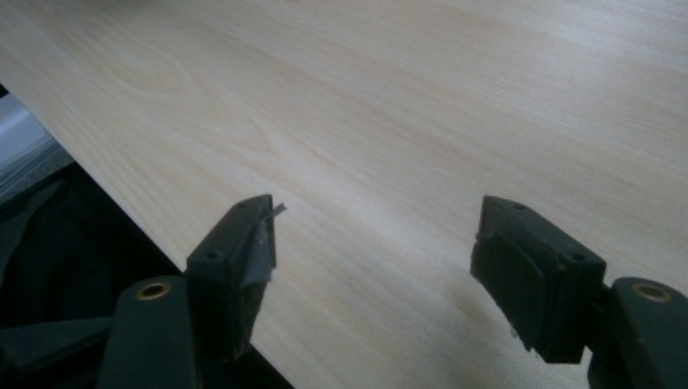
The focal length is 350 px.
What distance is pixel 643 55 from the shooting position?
6.19 inches

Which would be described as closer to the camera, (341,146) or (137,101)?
(341,146)

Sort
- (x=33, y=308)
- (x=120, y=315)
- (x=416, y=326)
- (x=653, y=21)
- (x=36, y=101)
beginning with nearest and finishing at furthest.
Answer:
(x=120, y=315), (x=416, y=326), (x=653, y=21), (x=36, y=101), (x=33, y=308)

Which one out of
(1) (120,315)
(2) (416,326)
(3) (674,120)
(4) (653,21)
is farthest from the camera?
(4) (653,21)

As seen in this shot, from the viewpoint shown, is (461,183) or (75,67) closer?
(461,183)

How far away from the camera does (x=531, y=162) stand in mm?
140

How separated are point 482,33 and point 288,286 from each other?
157 mm

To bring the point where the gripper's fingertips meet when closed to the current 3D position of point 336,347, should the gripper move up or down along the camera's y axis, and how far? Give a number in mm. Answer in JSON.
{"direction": "down", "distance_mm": 45}

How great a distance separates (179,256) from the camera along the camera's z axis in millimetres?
141

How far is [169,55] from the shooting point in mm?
211

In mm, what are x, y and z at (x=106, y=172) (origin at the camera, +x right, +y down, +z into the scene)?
(-116, -11, 171)

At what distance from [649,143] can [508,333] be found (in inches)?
3.77

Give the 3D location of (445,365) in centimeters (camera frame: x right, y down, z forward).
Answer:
(3.2, 5.4, 11.0)

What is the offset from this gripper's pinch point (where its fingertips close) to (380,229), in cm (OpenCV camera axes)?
(0.5, 0.7, 2.3)

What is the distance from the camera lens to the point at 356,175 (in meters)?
0.15

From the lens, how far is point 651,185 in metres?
0.13

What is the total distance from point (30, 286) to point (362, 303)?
0.26 m

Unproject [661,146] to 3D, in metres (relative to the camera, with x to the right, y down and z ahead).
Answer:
(0.123, -0.018, 0.135)

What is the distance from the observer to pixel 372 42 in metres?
0.19

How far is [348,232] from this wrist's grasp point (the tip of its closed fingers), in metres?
0.03

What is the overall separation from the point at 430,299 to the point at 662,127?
0.12m

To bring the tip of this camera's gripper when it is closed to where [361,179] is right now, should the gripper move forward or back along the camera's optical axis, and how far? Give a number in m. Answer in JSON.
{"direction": "forward", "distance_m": 0.036}

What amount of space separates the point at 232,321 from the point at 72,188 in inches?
11.11

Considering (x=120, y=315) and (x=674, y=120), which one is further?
(x=674, y=120)

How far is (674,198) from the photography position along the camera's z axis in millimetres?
125

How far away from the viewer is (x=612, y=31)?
0.548 feet

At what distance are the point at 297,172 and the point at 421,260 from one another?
0.211 ft
